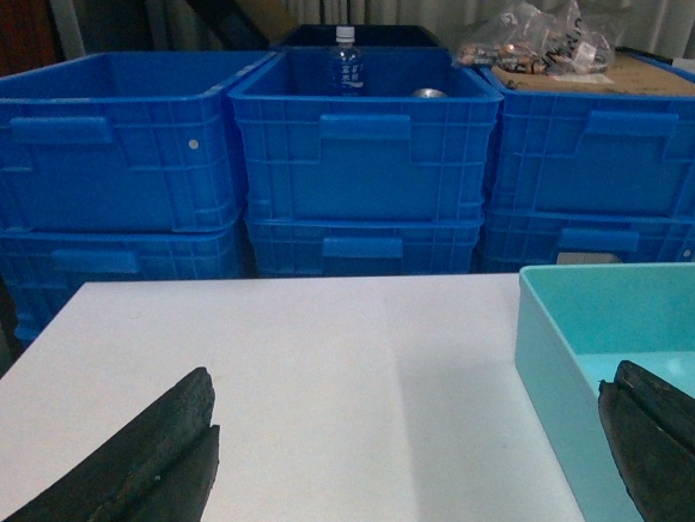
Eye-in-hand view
The surface at x=665, y=351 has a depth from the camera of 463 mm.
Looking through the camera, the surface at x=611, y=85 is about 695 mm away.
In camera coordinates, the surface at x=684, y=412 has a depth of 78 mm.
The depth at the surface at x=629, y=416 is 92 mm.
The range from the camera to the surface at x=220, y=135 is 567 mm.
